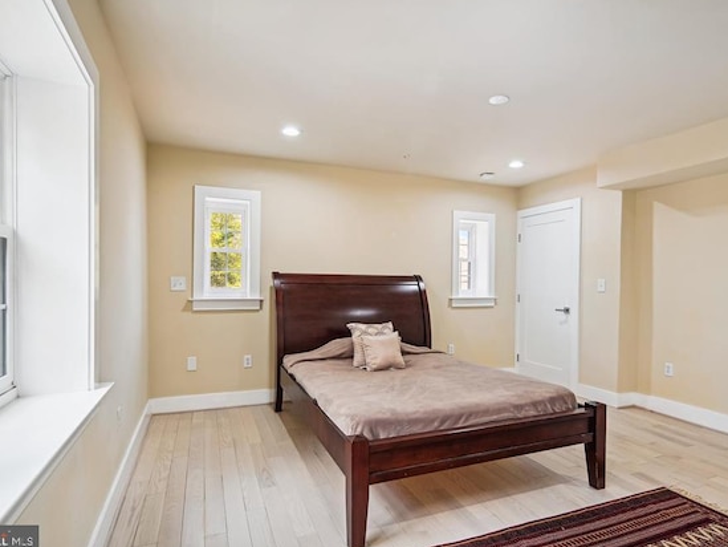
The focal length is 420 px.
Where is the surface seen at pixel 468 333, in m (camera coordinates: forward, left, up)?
(5.12, -1.29, -0.74)

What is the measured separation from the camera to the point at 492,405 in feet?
7.87

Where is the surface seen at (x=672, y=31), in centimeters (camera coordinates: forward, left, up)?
(201, -151, 118)

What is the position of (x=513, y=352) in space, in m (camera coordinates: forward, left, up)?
(5.37, -1.94, -1.02)

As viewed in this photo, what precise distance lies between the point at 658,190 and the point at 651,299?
1.06m

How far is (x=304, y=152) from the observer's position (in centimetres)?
402

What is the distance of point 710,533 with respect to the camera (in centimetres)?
205

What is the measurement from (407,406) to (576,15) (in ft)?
6.88

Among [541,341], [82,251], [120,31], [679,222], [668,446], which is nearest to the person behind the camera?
[82,251]

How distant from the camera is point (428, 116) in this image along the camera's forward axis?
10.2ft

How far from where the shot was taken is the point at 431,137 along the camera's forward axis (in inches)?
140

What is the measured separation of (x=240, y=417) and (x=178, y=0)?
3.15 metres

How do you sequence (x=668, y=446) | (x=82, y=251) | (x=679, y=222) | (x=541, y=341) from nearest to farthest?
(x=82, y=251), (x=668, y=446), (x=679, y=222), (x=541, y=341)

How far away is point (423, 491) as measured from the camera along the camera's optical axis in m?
2.48

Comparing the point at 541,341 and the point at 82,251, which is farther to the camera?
the point at 541,341

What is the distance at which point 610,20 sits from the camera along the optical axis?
194 cm

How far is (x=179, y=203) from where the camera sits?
13.0 ft

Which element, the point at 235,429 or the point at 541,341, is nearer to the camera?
the point at 235,429

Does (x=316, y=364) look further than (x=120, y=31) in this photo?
Yes

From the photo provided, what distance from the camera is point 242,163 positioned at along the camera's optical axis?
416cm

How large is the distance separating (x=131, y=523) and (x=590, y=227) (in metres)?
4.56

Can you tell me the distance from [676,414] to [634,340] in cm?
74

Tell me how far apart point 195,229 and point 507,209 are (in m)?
3.73
